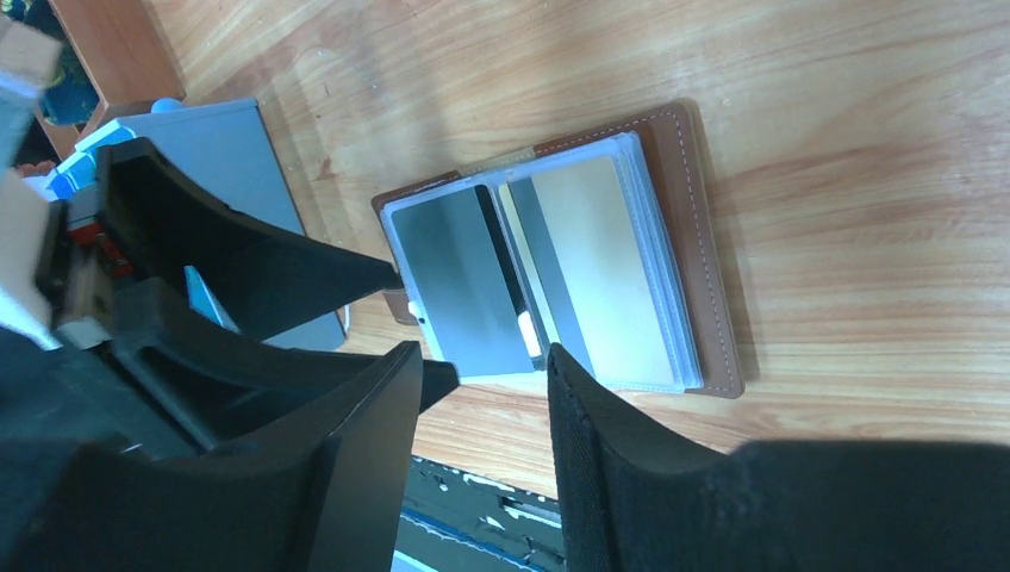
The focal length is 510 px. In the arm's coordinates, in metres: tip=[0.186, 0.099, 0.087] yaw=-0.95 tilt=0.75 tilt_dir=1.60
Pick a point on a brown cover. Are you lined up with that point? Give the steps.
Brown cover: pixel (664, 125)
Where the gripper would land if lowered straight down: (583, 276)
Error right in the image: about 0.019 m
Error up in the image: about 0.055 m
Image right, in the arm's axes = (cos(yaw), sin(yaw)) = (cos(-0.95), sin(-0.95)) = (0.582, -0.813)
Image up, in the arm's axes = (-sin(yaw), cos(yaw)) = (0.813, 0.582)
Move = error right * image right + error up * image up = 0.019 * (0.582, -0.813) + 0.055 * (0.813, 0.582) = (0.056, 0.017) m
New position = tip + move = (0.186, 0.099) + (0.056, 0.017) = (0.242, 0.116) m
Distance to move = sqrt(0.056^2 + 0.017^2) = 0.059 m
Lined up (within 0.02 m)? 0.059 >= 0.02, so no
